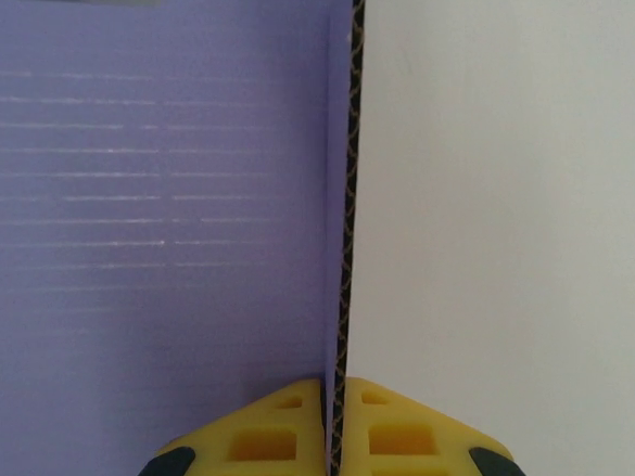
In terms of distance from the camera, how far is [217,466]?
0.059 m

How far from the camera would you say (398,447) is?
0.070 metres

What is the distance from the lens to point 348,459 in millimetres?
60

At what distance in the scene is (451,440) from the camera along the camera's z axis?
0.064 meters

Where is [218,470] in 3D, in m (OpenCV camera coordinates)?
(-0.014, 0.032, 0.059)

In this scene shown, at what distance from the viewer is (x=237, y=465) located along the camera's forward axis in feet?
0.195

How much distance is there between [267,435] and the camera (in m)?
0.071

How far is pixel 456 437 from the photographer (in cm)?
6.5

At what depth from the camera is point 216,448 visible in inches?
2.53

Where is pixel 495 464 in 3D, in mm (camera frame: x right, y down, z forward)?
(25, 32, 58)

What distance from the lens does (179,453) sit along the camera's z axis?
0.205ft
